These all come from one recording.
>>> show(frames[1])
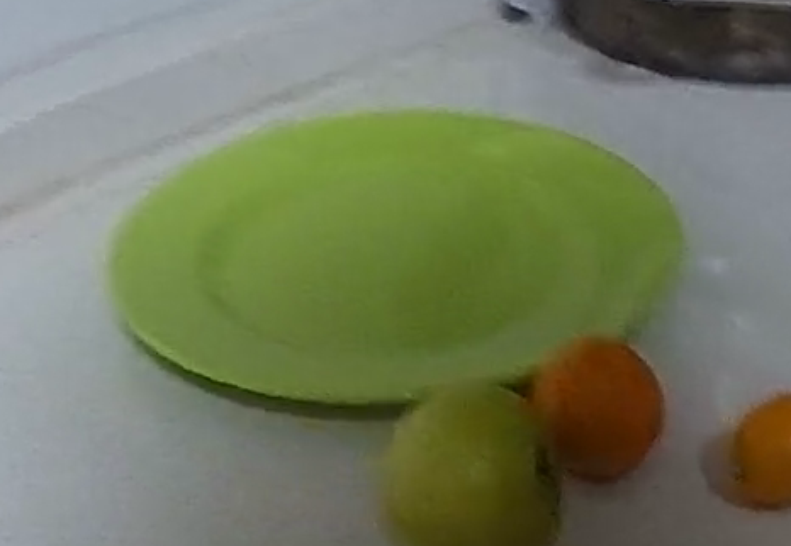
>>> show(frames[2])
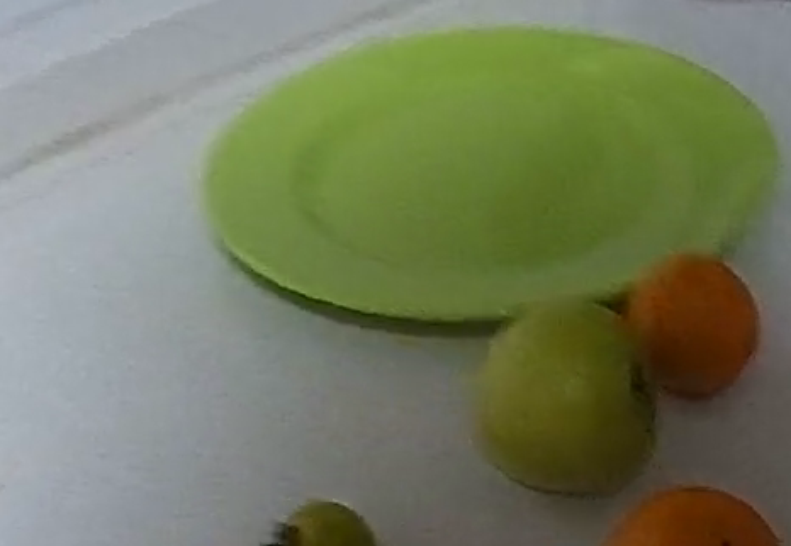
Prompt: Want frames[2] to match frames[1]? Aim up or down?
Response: up

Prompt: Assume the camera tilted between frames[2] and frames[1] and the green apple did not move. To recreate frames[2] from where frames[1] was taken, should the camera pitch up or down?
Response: down

